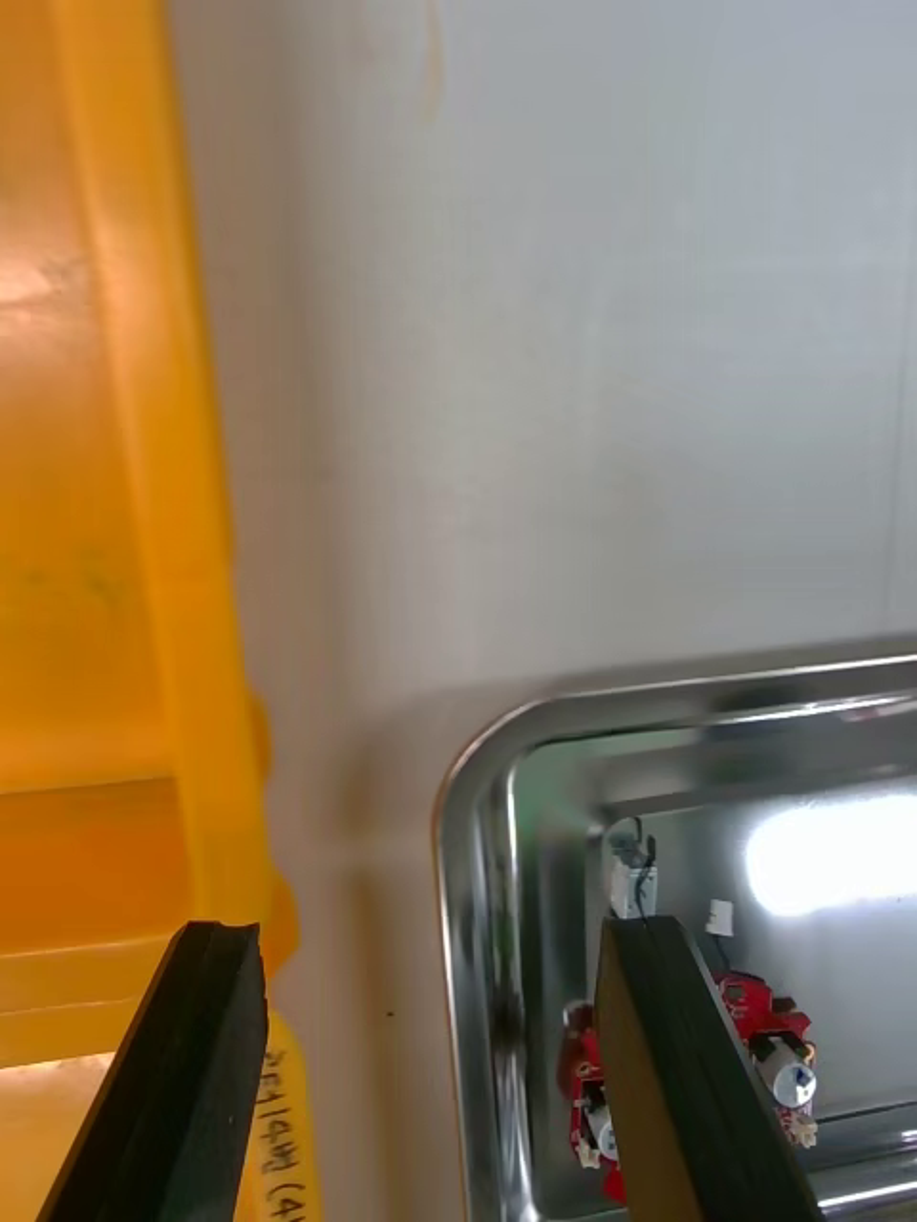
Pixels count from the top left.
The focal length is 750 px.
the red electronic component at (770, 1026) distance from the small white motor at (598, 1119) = 72 mm
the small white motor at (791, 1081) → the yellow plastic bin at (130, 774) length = 240 mm
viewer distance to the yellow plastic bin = 220 mm
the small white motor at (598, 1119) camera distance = 247 mm
